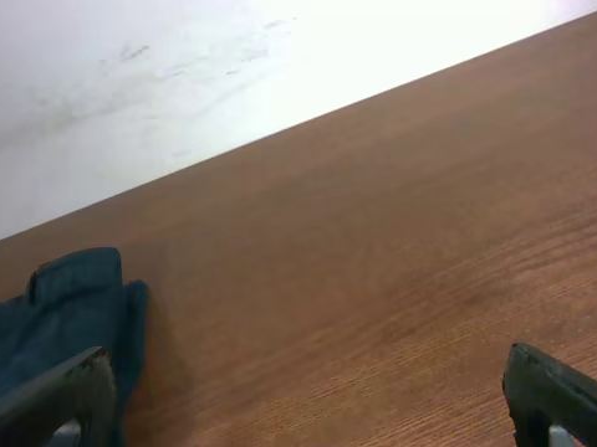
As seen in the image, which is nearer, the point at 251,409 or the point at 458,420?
the point at 458,420

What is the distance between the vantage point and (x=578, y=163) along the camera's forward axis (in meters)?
0.361

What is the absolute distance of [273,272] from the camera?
0.368 m

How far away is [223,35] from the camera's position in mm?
534

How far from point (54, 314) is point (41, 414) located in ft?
0.903

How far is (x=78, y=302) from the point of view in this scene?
12.67 inches

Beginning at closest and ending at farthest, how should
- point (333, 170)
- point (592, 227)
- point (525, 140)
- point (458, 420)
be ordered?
1. point (458, 420)
2. point (592, 227)
3. point (525, 140)
4. point (333, 170)

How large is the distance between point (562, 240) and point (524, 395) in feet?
0.866

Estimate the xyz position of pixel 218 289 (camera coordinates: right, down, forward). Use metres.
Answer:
(-0.073, 0.061, 0.372)

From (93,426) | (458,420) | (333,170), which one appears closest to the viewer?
(93,426)

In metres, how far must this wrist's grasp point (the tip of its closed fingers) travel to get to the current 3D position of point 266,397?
0.196

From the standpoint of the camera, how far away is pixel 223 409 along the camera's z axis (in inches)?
10.77

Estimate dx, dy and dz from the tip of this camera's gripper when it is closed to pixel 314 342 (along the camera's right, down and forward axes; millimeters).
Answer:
(9, 53, 200)

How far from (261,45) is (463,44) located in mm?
313

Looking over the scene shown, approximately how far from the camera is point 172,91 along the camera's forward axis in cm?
55.6

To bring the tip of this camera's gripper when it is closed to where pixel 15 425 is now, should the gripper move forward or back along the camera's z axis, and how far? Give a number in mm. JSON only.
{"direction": "back", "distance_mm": 28}

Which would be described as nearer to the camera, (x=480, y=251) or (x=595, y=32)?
(x=480, y=251)

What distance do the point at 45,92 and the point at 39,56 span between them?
4.3 cm

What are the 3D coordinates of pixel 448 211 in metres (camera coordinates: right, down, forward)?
(0.137, -0.011, 0.363)

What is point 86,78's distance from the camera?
20.67 inches

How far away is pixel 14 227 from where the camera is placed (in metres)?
0.603

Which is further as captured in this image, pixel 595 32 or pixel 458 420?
pixel 595 32

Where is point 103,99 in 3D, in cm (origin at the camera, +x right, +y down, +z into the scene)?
(-25.8, -16.4, 54.1)

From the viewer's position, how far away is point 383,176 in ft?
1.435

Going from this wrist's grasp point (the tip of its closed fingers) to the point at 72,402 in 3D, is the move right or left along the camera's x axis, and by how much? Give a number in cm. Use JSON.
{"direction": "left", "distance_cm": 4.7}

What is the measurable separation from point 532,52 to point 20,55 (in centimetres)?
68.9

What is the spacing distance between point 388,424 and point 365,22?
52.3 cm
